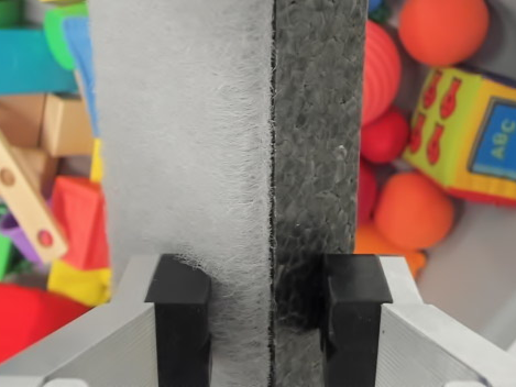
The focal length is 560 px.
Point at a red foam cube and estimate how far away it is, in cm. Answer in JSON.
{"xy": [78, 197], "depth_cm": 39.5}
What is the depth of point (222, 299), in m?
0.135
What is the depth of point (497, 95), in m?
0.359
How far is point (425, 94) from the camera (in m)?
0.414
